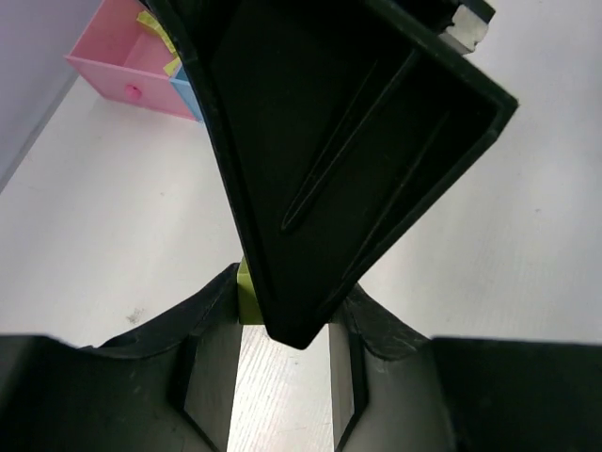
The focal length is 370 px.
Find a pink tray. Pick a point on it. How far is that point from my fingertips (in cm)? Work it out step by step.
Where the fingertips would meet: pixel (283, 273), depth ≈ 14.9 cm
Pink tray: pixel (113, 71), depth ≈ 40.9 cm
Forward = object depth − fingertip depth = 40.9 − 14.9 = 26.0 cm
Right of the fingertips ≈ -20.1 cm
Down from the fingertips ≈ -19.8 cm
Straight-line distance = √(forward² + right² + down²) = √(26.0² + (-20.1)² + (-19.8)²) = 38.4 cm
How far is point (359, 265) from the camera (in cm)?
9.3
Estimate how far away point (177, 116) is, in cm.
46.1
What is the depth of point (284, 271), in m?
0.092
